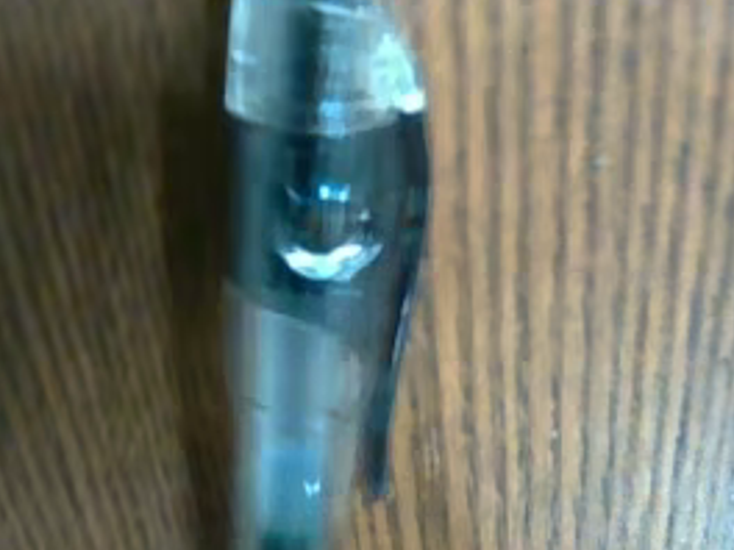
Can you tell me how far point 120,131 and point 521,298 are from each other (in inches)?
1.42

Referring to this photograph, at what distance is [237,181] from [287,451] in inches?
1.00

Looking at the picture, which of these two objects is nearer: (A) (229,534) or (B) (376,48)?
(B) (376,48)

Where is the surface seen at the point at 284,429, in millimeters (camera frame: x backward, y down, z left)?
(-80, 14, 7)

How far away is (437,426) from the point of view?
0.277 ft

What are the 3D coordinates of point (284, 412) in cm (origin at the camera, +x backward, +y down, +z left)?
(-7.9, 1.2, 0.7)

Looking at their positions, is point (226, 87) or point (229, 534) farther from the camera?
point (229, 534)

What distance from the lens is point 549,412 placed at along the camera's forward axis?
3.30 inches

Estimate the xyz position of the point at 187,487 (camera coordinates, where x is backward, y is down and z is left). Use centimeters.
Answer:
(-8.7, 2.1, 1.8)

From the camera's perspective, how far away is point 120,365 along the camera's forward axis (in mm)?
81

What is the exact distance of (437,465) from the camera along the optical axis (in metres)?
0.087

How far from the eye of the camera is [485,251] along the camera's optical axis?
0.076 metres

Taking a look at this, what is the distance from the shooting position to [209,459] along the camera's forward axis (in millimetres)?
86

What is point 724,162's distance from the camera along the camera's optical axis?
0.238 ft

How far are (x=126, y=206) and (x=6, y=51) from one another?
15mm

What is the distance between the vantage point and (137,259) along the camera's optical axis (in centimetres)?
7.6

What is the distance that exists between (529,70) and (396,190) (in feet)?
0.044

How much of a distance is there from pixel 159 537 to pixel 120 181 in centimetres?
3.8

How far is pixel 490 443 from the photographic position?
0.280ft
